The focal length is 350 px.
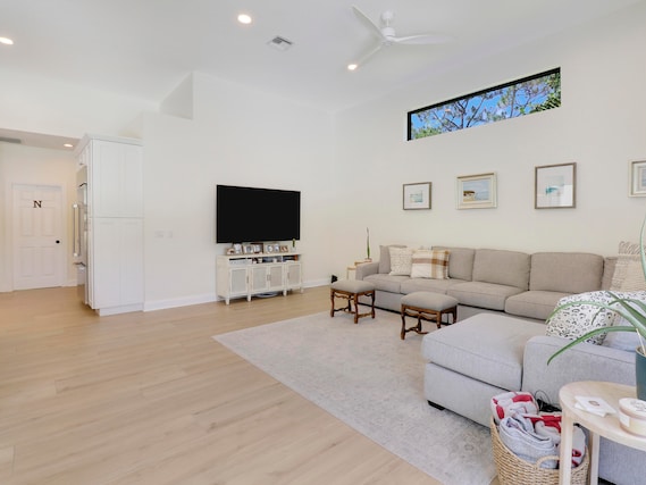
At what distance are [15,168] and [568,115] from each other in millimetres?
8795

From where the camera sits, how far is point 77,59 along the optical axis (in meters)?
4.91

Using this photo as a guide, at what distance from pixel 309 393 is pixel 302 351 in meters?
0.84

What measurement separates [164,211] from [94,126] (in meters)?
2.18

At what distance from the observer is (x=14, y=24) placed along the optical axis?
4.10 meters

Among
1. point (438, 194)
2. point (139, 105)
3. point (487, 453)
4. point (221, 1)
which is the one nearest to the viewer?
point (487, 453)

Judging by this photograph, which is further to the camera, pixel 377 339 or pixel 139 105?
pixel 139 105

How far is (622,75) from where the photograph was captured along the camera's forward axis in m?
3.58

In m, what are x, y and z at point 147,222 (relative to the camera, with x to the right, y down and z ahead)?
(-2.47, -0.29, 5.05)

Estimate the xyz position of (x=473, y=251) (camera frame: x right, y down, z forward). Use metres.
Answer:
(2.07, 0.12, 4.72)

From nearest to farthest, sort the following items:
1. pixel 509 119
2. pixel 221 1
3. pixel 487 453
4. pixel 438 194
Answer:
pixel 487 453 → pixel 221 1 → pixel 509 119 → pixel 438 194

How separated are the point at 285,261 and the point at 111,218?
2589mm

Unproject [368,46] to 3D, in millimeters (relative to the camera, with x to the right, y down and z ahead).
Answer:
(584, -2505, 4458)

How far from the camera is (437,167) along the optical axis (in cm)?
532

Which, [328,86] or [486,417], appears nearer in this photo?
[486,417]

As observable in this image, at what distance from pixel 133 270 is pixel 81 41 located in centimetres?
294

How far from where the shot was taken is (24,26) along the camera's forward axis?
4.14 metres

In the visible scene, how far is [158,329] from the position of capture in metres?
4.15

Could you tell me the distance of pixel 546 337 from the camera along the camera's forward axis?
187 cm

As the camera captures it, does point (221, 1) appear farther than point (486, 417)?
Yes

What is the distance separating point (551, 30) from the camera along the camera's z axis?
4.01m

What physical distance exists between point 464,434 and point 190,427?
1655mm

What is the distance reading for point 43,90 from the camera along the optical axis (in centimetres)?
553
